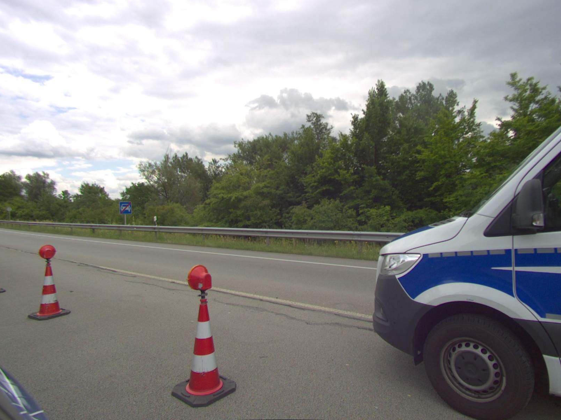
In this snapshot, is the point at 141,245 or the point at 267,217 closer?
the point at 141,245

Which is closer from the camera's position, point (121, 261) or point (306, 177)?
point (121, 261)

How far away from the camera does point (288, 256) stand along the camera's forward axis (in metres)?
11.6

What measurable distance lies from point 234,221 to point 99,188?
175ft

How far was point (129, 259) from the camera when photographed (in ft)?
38.1

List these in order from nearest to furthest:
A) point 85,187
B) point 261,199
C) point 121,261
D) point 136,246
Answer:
point 121,261 < point 136,246 < point 261,199 < point 85,187

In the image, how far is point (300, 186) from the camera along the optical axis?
889 inches

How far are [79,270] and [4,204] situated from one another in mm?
77591

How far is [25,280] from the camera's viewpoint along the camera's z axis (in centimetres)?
811

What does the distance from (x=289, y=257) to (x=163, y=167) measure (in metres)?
47.0

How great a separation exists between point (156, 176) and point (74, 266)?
42053 millimetres

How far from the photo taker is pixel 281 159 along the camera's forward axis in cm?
2321

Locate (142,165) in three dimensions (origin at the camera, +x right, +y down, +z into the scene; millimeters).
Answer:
(-20432, -6390, 52108)

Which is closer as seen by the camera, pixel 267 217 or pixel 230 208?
pixel 267 217

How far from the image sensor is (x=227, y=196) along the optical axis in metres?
21.0

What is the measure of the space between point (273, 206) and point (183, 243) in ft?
27.4

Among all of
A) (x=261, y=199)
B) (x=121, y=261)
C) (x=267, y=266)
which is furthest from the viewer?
(x=261, y=199)

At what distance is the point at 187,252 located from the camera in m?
13.3

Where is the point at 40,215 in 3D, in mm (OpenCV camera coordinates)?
(-41386, 855, 60843)

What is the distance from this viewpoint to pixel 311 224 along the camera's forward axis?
1623cm

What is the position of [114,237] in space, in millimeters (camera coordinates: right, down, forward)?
(-9941, 1580, 21126)

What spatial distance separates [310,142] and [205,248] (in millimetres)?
9999

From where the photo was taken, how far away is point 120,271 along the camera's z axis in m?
9.14
